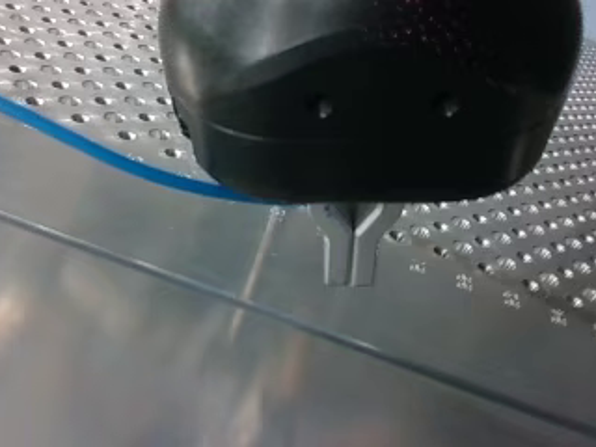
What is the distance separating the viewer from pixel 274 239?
0.703ft

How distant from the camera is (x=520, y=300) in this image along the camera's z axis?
230 mm

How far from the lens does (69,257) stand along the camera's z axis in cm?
17.6

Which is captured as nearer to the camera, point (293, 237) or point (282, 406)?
point (282, 406)

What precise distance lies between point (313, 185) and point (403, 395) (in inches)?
4.07

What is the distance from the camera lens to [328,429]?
0.154 meters

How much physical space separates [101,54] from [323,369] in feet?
0.677

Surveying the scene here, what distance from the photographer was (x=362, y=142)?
85mm

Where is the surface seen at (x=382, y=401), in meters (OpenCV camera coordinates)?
(0.025, 0.053, 0.167)

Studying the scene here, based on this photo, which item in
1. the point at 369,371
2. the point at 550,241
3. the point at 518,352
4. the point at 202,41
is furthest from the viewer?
the point at 550,241

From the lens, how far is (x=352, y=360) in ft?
0.582

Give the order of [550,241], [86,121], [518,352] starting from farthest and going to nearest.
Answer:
[550,241] → [86,121] → [518,352]

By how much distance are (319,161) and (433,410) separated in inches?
4.43

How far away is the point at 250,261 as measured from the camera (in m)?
0.200

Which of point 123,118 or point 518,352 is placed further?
point 123,118

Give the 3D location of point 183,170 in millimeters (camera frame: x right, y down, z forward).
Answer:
(-47, -22, 232)

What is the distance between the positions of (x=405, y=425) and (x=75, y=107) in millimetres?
185

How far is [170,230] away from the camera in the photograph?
20.1 centimetres

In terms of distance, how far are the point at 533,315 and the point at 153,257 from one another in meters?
0.149

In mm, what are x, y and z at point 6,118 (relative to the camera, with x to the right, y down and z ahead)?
(-113, -41, 224)

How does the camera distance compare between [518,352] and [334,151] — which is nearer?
[334,151]

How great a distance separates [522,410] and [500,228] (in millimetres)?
111

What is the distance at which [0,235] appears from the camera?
0.175 meters
